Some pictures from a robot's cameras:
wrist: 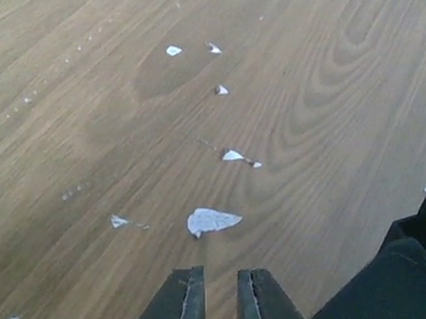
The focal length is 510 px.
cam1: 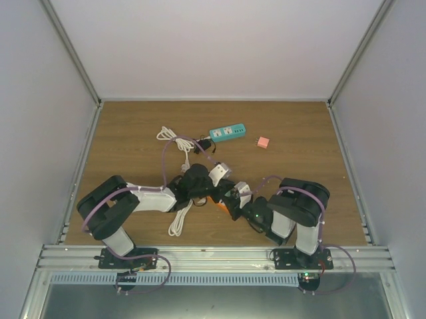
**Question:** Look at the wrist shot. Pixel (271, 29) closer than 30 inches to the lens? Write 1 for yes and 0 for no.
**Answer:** 1

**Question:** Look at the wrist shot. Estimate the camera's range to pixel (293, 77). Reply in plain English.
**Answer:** Somewhere near 10.5 inches.

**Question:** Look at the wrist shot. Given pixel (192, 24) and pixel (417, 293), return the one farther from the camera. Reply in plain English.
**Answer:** pixel (192, 24)

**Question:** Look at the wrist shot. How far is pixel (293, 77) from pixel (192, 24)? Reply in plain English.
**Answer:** About 2.4 inches.

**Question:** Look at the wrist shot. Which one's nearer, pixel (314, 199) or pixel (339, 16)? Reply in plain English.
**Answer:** Pixel (314, 199) is closer to the camera.

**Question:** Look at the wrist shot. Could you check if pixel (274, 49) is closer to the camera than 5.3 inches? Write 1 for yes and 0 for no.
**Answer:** 0

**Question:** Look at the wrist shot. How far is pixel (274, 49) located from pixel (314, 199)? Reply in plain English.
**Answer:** 3.6 inches

